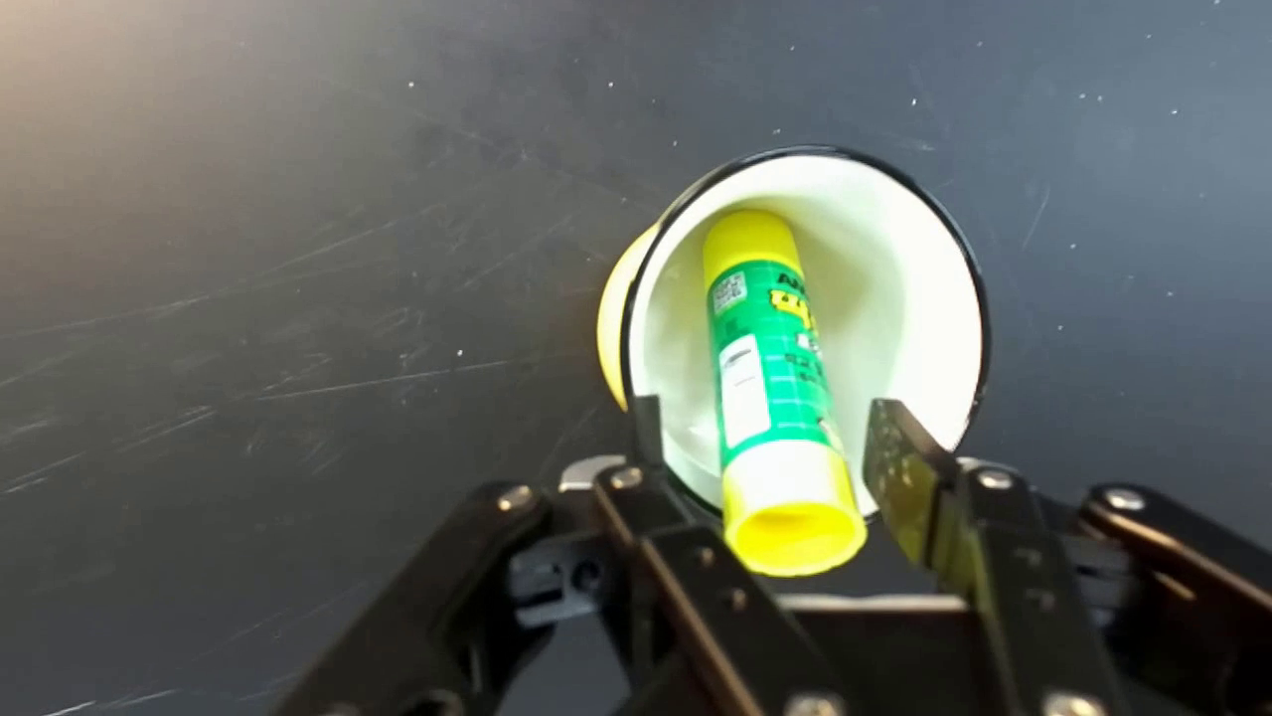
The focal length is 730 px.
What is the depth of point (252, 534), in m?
0.240
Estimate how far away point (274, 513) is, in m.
0.240
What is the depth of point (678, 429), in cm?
18.7
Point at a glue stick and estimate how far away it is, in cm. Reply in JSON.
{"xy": [792, 518], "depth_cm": 15.2}
